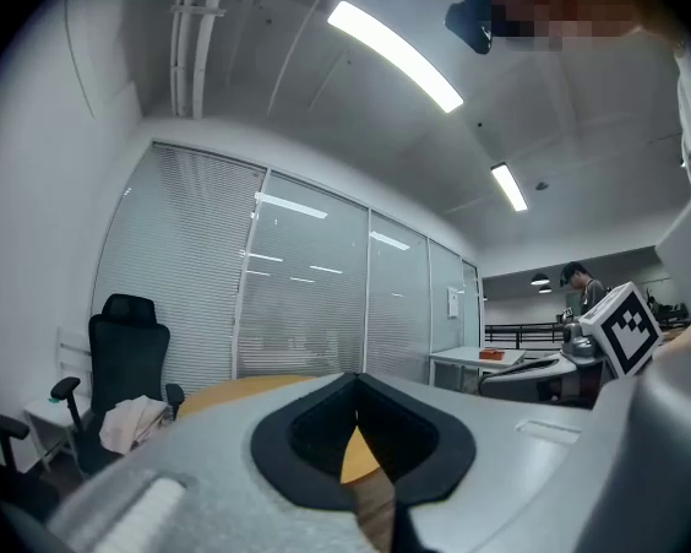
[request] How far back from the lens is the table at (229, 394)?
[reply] Roughly 0.74 metres.
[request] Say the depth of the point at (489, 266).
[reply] Roughly 3.58 metres.
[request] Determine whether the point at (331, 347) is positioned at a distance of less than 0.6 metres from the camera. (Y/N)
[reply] N.
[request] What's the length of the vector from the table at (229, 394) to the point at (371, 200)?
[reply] Roughly 2.18 metres.
